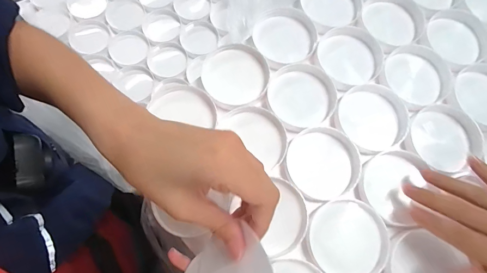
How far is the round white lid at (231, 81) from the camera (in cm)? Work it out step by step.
Opposite edges: (200, 76), (269, 76)
True size ≈ 8.0 cm
Size in pixels = 269 - 200 = 69 px
Focal length ≈ 300 px
Depth = focal length × true size / size in pixels = 300 × 8.0 / 69 = 34.8 cm
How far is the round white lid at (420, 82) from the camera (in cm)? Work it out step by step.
Opposite edges: (392, 51), (443, 99)
True size ≈ 8.3 cm
Size in pixels = √((443 - 392)² + (99 - 51)²) = 70 px
Depth = focal length × true size / size in pixels = 300 × 8.3 / 70 = 35.6 cm
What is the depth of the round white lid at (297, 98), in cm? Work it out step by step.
Opposite edges: (266, 98), (336, 98)
True size ≈ 8.0 cm
Size in pixels = 336 - 266 = 70 px
Depth = focal length × true size / size in pixels = 300 × 8.0 / 70 = 34.3 cm
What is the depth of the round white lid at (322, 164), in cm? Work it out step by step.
Opposite edges: (284, 165), (360, 165)
True size ≈ 8.2 cm
Size in pixels = 360 - 284 = 76 px
Depth = focal length × true size / size in pixels = 300 × 8.2 / 76 = 32.4 cm
